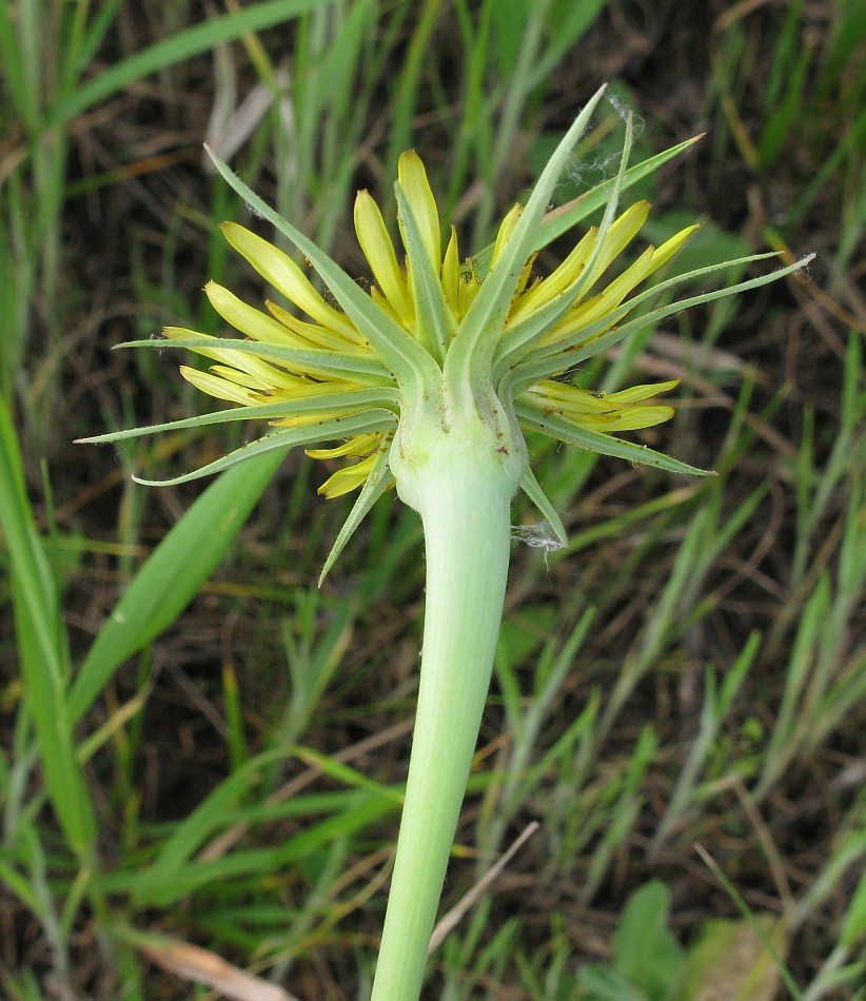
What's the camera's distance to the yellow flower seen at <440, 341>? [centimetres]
about 14.5 cm

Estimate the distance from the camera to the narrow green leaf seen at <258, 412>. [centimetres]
about 14.0 cm

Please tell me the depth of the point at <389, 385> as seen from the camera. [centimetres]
about 15.0 cm

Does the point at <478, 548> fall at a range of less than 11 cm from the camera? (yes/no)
no

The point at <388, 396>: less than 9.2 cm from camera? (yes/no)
no

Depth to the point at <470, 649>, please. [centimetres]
about 13.4 cm

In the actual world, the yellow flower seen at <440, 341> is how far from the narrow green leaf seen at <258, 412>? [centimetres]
about 2.0 cm

